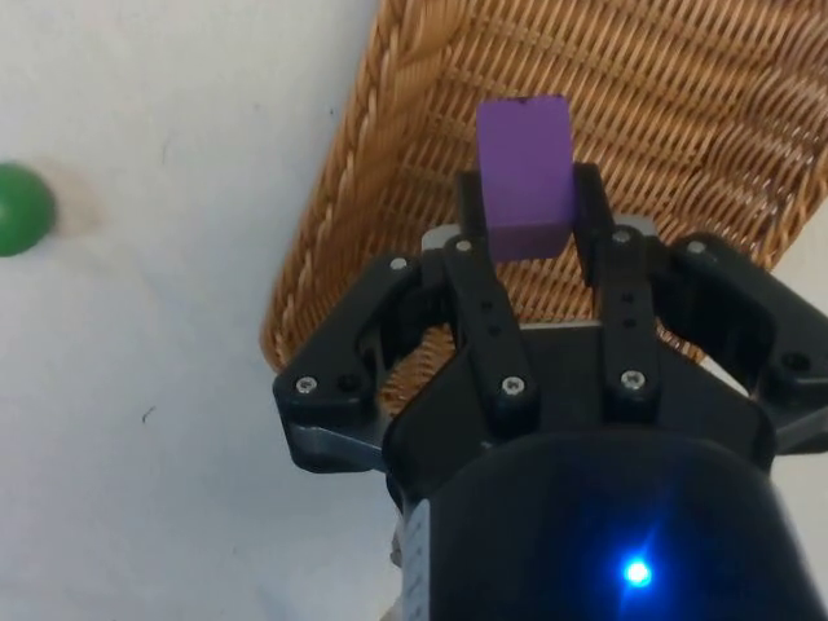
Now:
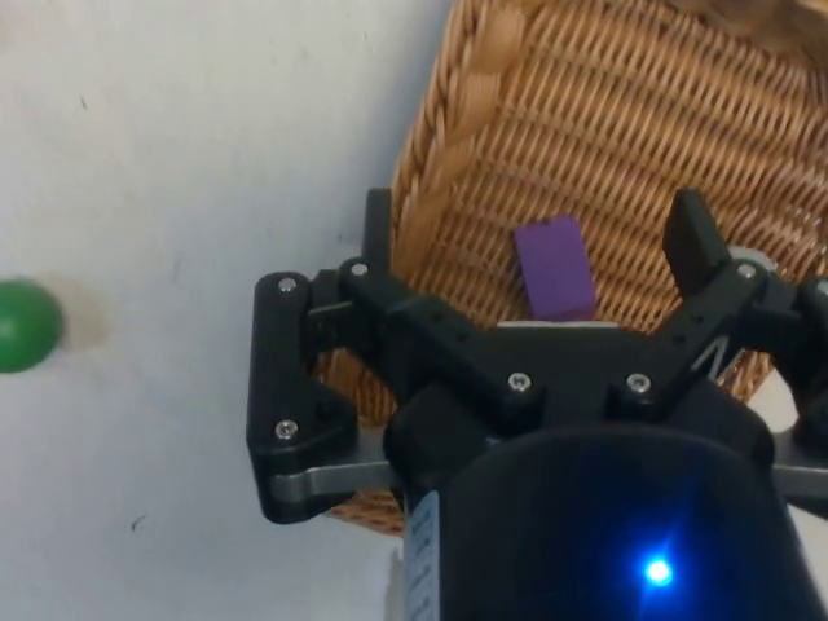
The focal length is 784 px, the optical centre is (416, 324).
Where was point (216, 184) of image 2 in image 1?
[201, 60]
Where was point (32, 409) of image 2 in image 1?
[37, 300]
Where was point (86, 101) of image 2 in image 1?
out of view
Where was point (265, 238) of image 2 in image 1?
[255, 119]
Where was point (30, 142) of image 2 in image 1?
[12, 18]
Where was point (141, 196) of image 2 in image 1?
[126, 73]
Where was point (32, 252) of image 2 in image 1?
[23, 136]
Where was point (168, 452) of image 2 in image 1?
[173, 345]
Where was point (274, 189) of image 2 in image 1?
[261, 65]
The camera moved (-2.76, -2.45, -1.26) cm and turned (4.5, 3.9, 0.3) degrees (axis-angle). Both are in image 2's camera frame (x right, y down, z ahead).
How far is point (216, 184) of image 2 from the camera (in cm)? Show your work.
Match in image 1: (201, 60)
Lens distortion: small
With the camera's turn undone = (201, 60) rotated by (-4.5, -3.9, -0.3) degrees = (147, 123)
Parallax in x = 147 - 216 = -69 px
Pixels from centre = 147 - 416 = -269 px
Depth = (focal length * move right - pixels from centre * move ahead) / parallax = (784 * (-2.76) - (-269) * (-1.26)) / (-69) = (-2163.84 - 338.94) / (-69) = -2502.78 / (-69) = 36.3 cm
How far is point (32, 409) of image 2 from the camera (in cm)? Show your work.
Match in image 1: (37, 300)
Lens distortion: small
With the camera's turn undone = (37, 300) rotated by (-4.5, -3.9, -0.3) degrees = (-32, 364)
Parallax in x = -32 - 32 = -64 px
Pixels from centre = -32 - 416 = -448 px
Depth = (focal length * move right - pixels from centre * move ahead) / parallax = (784 * (-2.76) - (-448) * (-1.26)) / (-64) = (-2163.84 - 564.48) / (-64) = -2728.32 / (-64) = 42.6 cm
